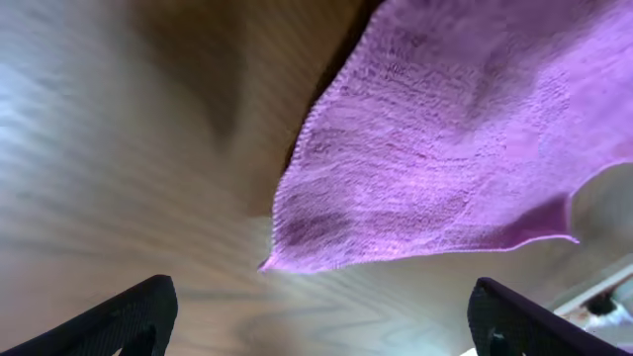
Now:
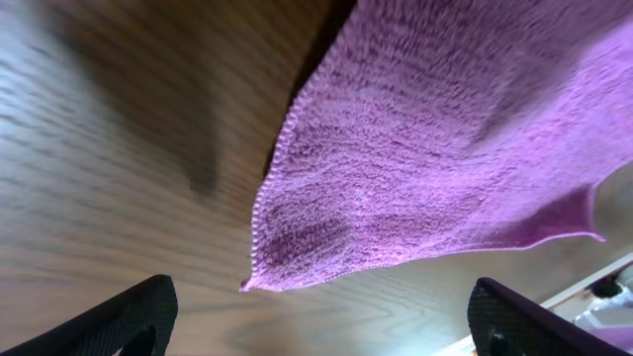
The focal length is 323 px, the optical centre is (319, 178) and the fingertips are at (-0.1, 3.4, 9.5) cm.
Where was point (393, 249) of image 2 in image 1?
[388, 243]
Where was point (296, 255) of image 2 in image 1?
[307, 238]
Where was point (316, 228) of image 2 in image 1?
[324, 218]
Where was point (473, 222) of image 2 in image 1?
[460, 225]
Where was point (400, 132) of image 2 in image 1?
[393, 135]
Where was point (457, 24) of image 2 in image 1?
[431, 53]
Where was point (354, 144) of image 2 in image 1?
[356, 145]
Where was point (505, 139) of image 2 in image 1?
[481, 146]
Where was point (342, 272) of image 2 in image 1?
[345, 262]
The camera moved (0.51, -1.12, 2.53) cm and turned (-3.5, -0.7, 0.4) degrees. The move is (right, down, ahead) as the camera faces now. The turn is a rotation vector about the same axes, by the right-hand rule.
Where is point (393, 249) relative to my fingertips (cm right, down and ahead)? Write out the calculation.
Same point in image 1: (388, 243)
Lens distortion: small
With the camera's turn undone = (388, 243) rotated by (3.5, 0.7, -0.4) degrees = (392, 222)
Disparity in y = 222 - 249 = -27 px
Pixels from centre = 222 - 178 = 44 px
Depth = (focal length × move down - pixels from centre × move ahead) / disparity = (323 × (-1.12) - 44 × 2.53) / (-27) = (-361.76 - 111.32) / (-27) = -473.08 / (-27) = 17.5 cm
Right of the camera = (x - centre x) × depth / focal length = (393 - 319) × 17.5 / 323 = 4.0 cm
Down from the camera = (y - centre y) × depth / focal length = (249 - 178) × 17.5 / 323 = 3.8 cm
Offset = (right, down, depth) - fingertips = (4.0, 3.8, 17.5) - (-0.1, 3.4, 9.5) = (4.1, 0.4, 8.0) cm
Between the fingers? no
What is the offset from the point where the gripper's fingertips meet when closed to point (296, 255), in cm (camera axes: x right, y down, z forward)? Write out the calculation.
Same point in image 1: (307, 238)
Lens distortion: small
With the camera's turn undone = (307, 238) rotated by (3.5, 0.7, -0.4) degrees = (311, 218)
Disparity in y = 218 - 255 = -37 px
Pixels from centre = 218 - 178 = 40 px
Depth = (focal length × move down - pixels from centre × move ahead) / disparity = (323 × (-1.12) - 40 × 2.53) / (-37) = (-361.76 - 101.2) / (-37) = -462.96 / (-37) = 12.5 cm
Right of the camera = (x - centre x) × depth / focal length = (296 - 319) × 12.5 / 323 = -0.9 cm
Down from the camera = (y - centre y) × depth / focal length = (255 - 178) × 12.5 / 323 = 3.0 cm
Offset = (right, down, depth) - fingertips = (-0.9, 3.0, 12.5) - (-0.1, 3.4, 9.5) = (-0.8, -0.4, 3.0) cm
Between the fingers? no
